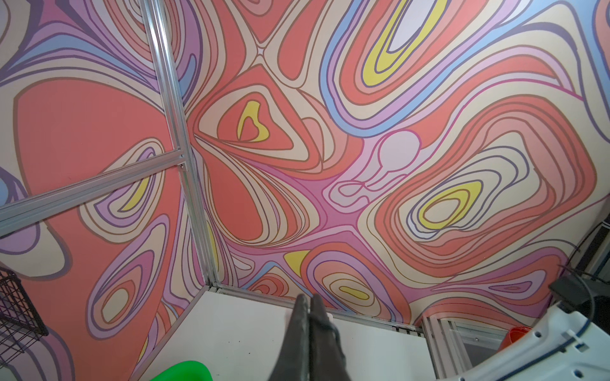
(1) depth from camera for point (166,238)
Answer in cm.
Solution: It's roughly 61 cm from the lens.
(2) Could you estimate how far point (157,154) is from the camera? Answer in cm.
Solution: It's roughly 56 cm from the lens.
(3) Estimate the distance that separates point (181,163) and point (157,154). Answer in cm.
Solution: I'd say 6 cm.
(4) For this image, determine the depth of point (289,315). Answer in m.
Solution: 0.66 m from the camera.
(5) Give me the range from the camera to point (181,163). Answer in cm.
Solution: The camera is 61 cm from point (181,163).
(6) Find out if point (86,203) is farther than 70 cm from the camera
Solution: no
